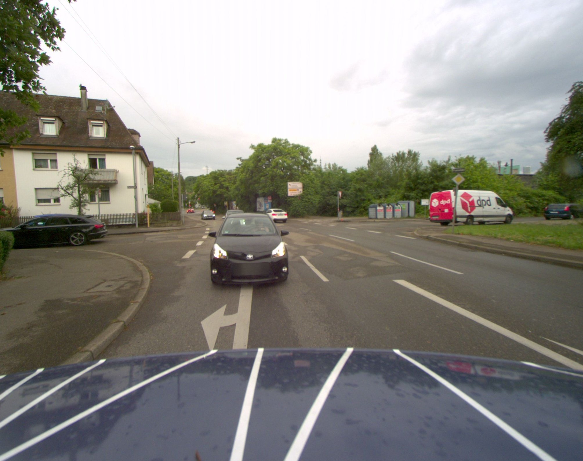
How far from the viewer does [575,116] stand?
41.6 ft

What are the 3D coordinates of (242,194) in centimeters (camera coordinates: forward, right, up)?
(4943, -971, 695)

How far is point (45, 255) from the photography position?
28.9 feet

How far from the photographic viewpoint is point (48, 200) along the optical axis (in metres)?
22.7

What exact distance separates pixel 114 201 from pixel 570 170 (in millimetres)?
29221

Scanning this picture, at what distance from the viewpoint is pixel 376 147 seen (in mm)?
55318

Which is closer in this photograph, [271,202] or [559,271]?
[559,271]

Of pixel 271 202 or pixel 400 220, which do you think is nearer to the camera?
pixel 400 220

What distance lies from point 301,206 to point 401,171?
1715cm

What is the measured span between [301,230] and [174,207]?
58.9 feet

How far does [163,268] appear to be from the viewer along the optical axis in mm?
7598

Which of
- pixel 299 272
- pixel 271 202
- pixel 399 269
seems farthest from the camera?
pixel 271 202

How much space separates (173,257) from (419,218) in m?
28.5

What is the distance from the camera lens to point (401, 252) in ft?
34.1

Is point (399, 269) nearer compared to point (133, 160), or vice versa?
point (399, 269)

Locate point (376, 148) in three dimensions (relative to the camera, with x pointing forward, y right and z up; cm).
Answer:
(5559, 1701, 1686)

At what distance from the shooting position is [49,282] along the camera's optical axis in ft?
18.1

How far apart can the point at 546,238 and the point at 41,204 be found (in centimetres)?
3146

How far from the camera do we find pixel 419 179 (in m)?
35.6

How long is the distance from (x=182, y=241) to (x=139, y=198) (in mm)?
12370

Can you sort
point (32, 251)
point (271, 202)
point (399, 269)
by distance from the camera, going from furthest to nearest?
point (271, 202), point (32, 251), point (399, 269)

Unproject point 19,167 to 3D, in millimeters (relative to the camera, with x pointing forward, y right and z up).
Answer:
(18192, -21464, 4932)

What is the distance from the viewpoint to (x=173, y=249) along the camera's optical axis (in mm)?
11036
